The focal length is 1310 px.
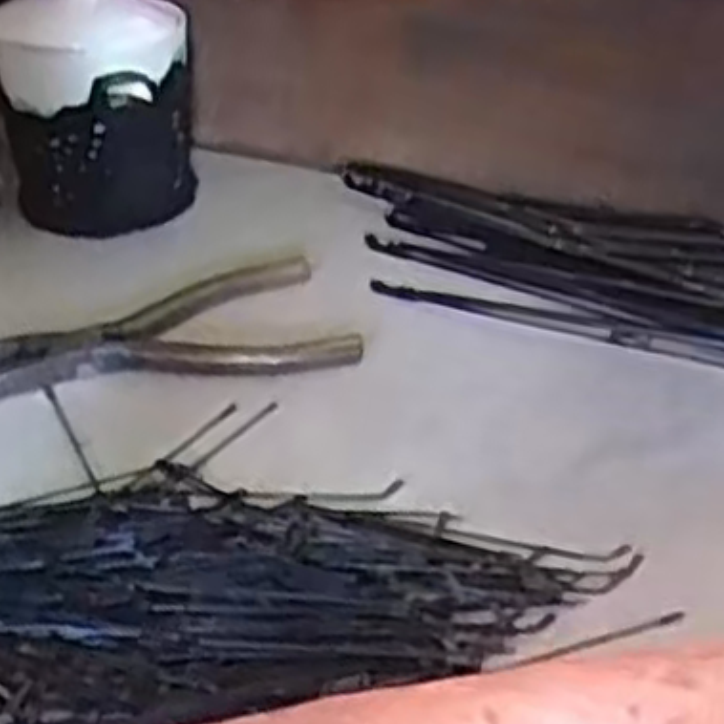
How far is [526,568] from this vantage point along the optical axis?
1.335 feet

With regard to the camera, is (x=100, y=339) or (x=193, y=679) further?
(x=100, y=339)

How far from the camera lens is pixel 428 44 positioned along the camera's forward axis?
61.5cm

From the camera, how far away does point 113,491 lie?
1.463 feet

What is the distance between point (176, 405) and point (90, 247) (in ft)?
0.503

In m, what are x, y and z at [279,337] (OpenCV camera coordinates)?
(-0.033, -0.010, 0.526)

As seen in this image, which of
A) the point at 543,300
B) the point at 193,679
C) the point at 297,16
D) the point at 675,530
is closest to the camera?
the point at 193,679

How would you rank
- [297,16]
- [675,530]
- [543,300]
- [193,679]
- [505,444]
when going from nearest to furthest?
[193,679] < [675,530] < [505,444] < [543,300] < [297,16]

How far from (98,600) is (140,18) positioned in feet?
1.026

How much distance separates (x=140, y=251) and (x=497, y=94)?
7.33 inches

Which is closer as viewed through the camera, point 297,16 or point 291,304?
point 291,304

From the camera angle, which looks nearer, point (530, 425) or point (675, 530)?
point (675, 530)

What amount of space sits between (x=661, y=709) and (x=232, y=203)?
442 millimetres

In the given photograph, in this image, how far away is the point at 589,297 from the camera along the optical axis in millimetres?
544

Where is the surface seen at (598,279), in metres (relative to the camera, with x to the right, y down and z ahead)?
(0.100, -0.035, 0.550)

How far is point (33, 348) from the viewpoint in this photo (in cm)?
51.7

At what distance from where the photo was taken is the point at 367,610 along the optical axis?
1.259ft

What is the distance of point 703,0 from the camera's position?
1.886 feet

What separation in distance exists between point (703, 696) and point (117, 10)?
0.448 m

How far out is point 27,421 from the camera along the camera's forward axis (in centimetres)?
49.1

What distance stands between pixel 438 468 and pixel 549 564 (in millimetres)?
63

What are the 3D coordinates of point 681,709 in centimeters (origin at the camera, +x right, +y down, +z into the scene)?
(6.2, 6.7, 25.8)

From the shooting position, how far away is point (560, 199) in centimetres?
64.3
